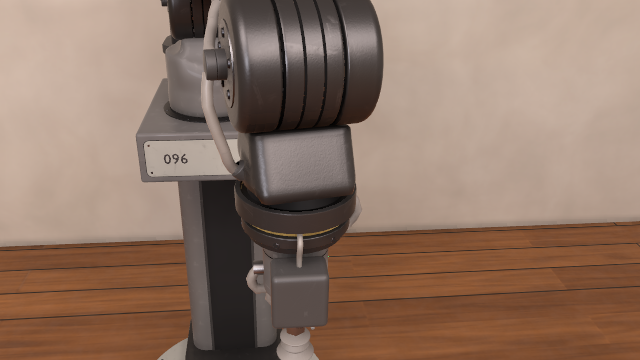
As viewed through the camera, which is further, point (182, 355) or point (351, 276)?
point (351, 276)

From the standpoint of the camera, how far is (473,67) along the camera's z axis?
2144 millimetres

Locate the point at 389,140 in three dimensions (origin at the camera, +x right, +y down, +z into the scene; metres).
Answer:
(0.271, -0.154, 2.240)

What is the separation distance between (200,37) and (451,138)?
1560mm

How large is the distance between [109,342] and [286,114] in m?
1.736

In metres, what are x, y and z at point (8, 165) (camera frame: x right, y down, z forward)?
(-1.149, -0.053, 2.119)

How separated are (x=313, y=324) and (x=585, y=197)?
7.937ft

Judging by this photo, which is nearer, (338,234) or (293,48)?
(293,48)

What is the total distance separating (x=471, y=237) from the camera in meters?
2.396

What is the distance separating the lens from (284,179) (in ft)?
0.975

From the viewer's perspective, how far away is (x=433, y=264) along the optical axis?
7.264 ft

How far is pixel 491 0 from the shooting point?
2.040 m

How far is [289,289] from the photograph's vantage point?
12.29 inches

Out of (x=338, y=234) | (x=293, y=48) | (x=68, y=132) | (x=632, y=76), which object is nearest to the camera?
(x=293, y=48)

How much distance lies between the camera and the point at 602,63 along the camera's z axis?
219.3 centimetres

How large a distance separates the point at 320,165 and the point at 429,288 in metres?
1.862

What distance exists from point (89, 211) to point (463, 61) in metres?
1.539

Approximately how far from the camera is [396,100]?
7.118ft

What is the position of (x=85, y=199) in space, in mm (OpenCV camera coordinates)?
(-903, 75, 2213)

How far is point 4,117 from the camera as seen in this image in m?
2.039

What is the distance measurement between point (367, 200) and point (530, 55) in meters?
0.833

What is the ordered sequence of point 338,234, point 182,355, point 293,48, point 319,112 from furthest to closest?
point 182,355
point 338,234
point 319,112
point 293,48

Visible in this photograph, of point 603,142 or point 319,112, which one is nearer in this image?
point 319,112
